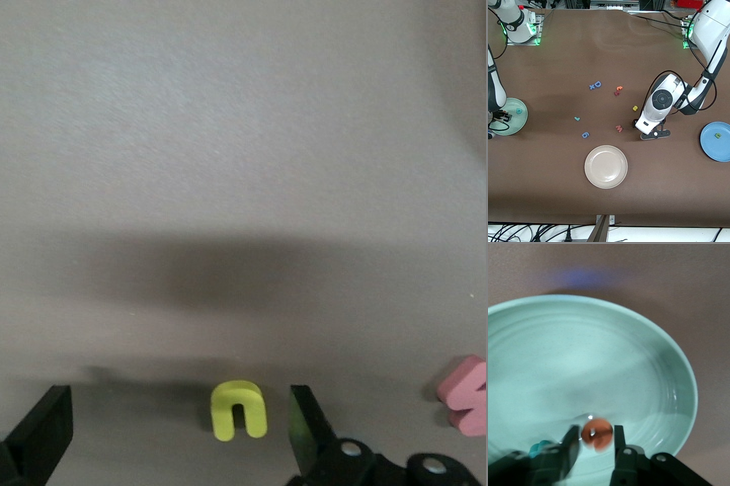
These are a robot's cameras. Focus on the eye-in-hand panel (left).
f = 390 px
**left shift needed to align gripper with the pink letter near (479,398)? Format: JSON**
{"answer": false}

